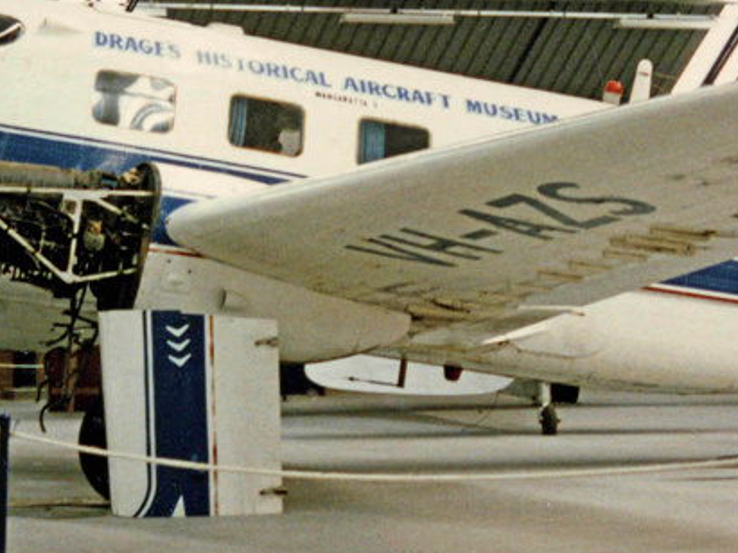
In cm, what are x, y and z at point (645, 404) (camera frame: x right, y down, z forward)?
(386, 178, 2417)

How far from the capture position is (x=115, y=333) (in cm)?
997

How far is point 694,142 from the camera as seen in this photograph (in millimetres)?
7667

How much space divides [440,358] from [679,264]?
2993 mm

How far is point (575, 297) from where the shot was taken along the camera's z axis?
35.3ft

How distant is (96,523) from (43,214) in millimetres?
1824

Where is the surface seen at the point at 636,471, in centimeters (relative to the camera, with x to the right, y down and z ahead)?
(101, 73, 658)

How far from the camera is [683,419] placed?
20381 millimetres

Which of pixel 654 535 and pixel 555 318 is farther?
pixel 555 318

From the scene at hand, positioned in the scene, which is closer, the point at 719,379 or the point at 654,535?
the point at 654,535

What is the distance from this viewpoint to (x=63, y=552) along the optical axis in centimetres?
893

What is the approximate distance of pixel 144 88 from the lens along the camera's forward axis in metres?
11.2

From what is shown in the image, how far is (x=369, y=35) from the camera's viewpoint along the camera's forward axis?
2718cm

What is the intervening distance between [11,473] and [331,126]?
363cm

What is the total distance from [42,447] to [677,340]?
5.72 meters

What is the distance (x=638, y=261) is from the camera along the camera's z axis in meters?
9.80

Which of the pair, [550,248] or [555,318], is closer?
[550,248]

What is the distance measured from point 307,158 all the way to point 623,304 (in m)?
2.58

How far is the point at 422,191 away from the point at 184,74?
111 inches

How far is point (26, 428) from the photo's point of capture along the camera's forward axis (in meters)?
18.0

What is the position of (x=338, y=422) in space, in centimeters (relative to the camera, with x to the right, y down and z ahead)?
(-36, 171, 2032)

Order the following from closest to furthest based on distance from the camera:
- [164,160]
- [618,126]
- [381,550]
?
1. [618,126]
2. [381,550]
3. [164,160]

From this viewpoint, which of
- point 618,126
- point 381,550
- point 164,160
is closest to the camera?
point 618,126
